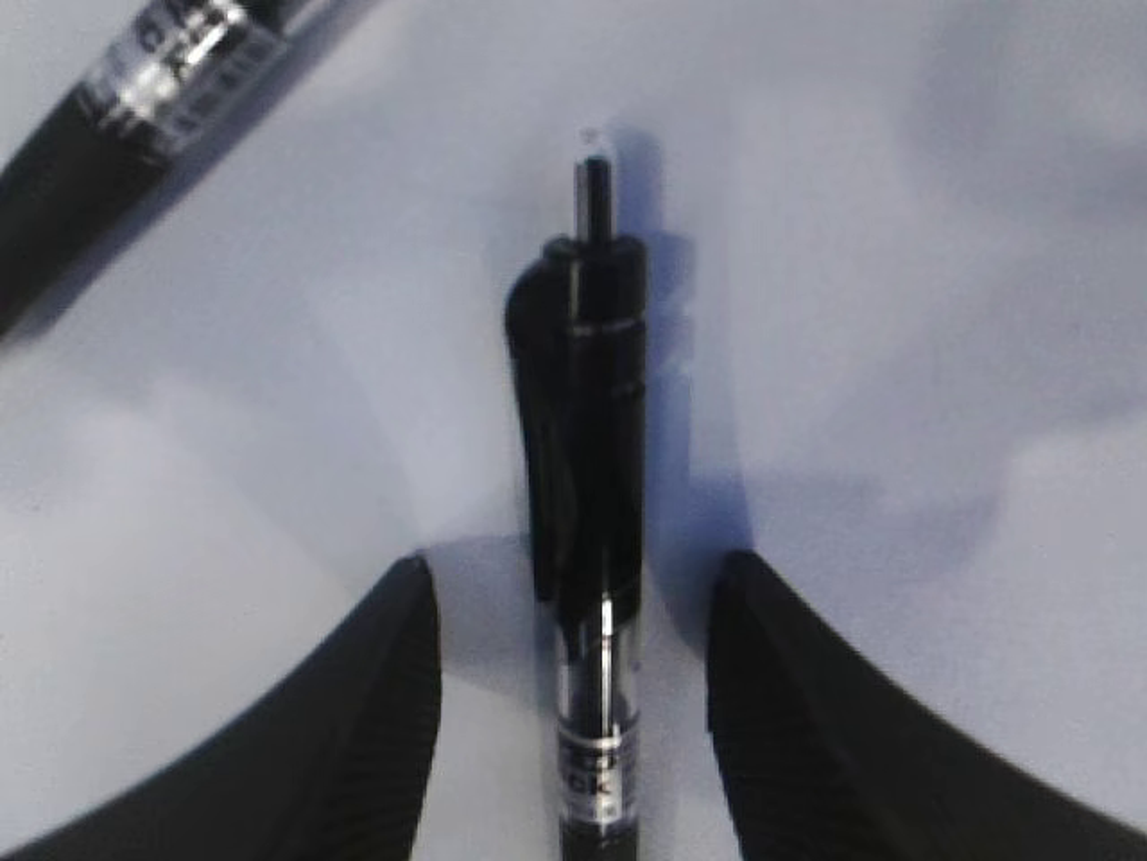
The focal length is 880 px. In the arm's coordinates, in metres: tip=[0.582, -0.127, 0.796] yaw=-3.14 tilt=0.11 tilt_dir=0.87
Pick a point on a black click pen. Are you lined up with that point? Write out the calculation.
Black click pen: pixel (583, 539)
Going straight down, the gripper lands at: (568, 581)
Gap right in the image ≈ 0.002 m
Gap up in the image ≈ 0.015 m
Image right, in the arm's axes = (cos(yaw), sin(yaw)) = (cos(-3.14), sin(-3.14)) = (-1.000, -0.002)
Image up, in the arm's axes = (-sin(yaw), cos(yaw)) = (0.002, -1.000)
Move = gap right · image right + gap up · image up = 0.002 · (-1.000, -0.002) + 0.015 · (0.002, -1.000) = (-0.002, -0.015) m
Target = tip + move = (0.582, -0.127) + (-0.002, -0.015) = (0.580, -0.142) m
Distance to move = √((-0.002)² + (-0.015)²) = 0.015 m
Lined up (within 0.02 m)? 0.015 < 0.02, so yes
